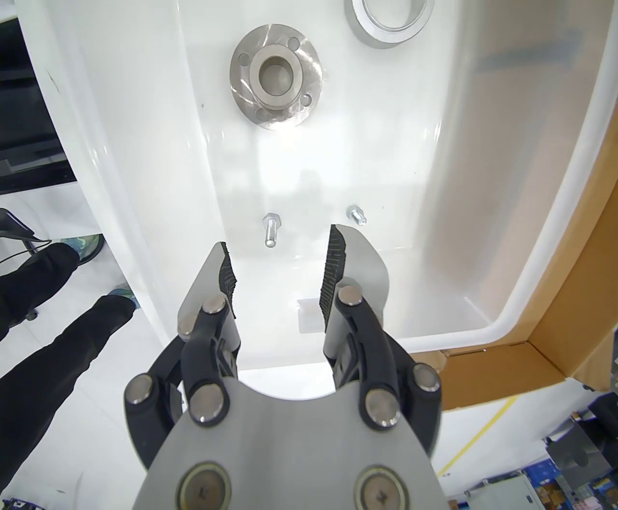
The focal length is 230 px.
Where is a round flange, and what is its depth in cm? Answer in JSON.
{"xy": [275, 69], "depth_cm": 12.7}
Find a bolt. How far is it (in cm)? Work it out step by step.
Pixel: (271, 222)
Endpoints: (270, 213), (274, 246)
Size in the image = √((274 - 270)² + (246 - 213)²) = 33 px
Actual size ≈ 2.8 cm
Distance from the camera = focal length × actual size / size in the image = 230 × 2.8 / 33 = 19.5 cm
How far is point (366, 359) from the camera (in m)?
0.068
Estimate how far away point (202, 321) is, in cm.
8.0
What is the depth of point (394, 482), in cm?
4.4
